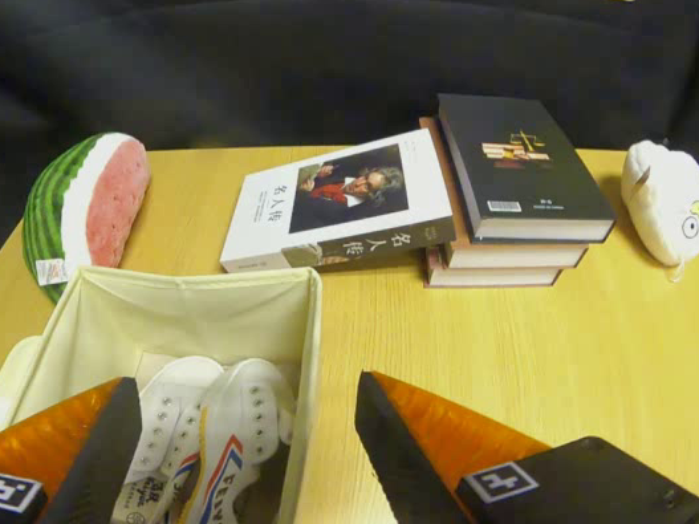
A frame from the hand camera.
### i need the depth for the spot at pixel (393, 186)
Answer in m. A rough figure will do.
0.47 metres

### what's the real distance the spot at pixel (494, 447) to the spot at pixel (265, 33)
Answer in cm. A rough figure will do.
71 centimetres

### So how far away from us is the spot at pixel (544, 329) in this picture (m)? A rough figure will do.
0.47 metres

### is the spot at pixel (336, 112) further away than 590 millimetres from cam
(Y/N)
Y

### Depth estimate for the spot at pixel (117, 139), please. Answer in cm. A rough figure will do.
49 centimetres

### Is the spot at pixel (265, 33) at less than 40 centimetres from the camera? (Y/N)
N

